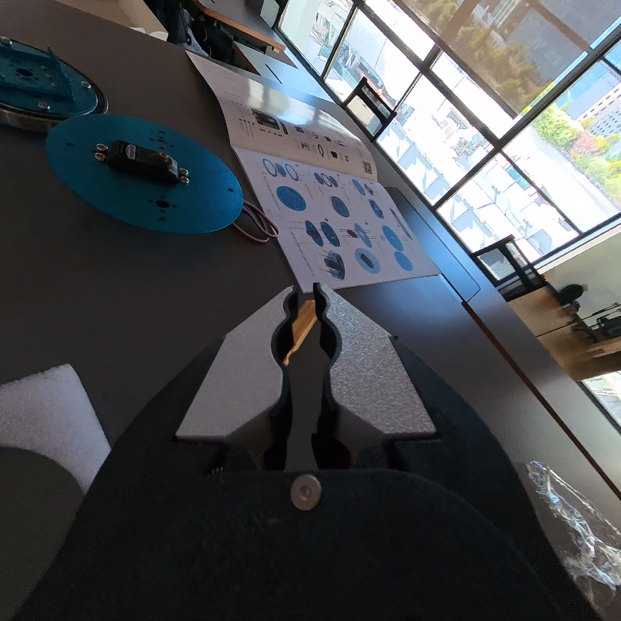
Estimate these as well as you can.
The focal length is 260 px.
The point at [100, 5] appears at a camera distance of 93.5 cm.
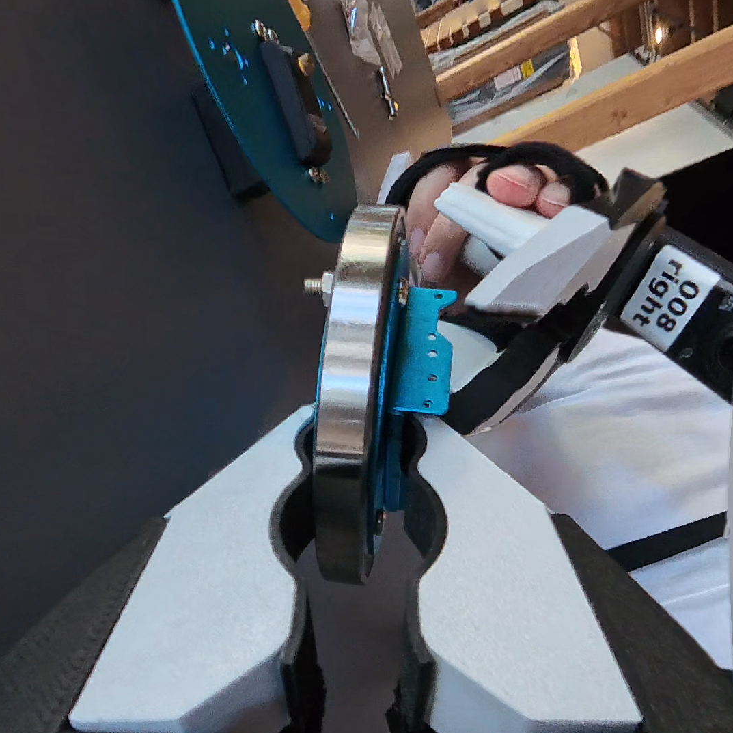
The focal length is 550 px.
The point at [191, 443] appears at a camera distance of 15.7 cm.
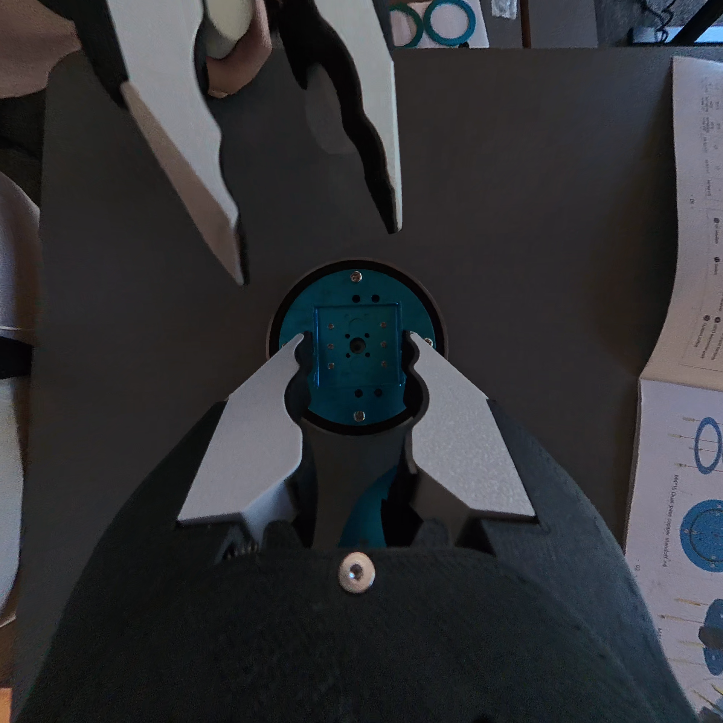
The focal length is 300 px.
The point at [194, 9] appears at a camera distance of 9.0 cm.
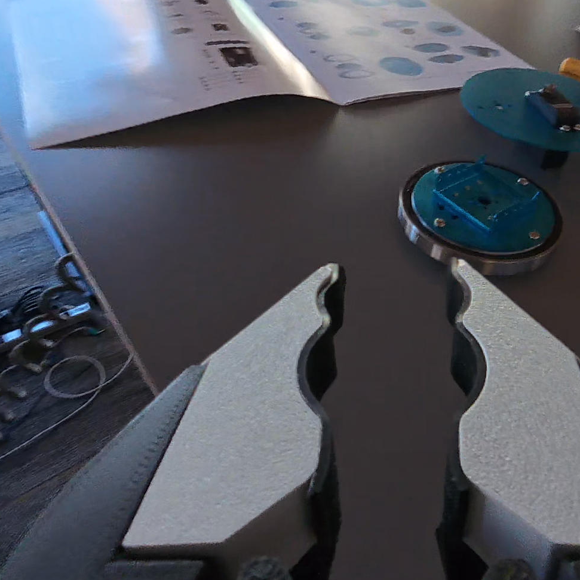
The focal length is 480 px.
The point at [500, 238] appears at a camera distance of 23.3 cm.
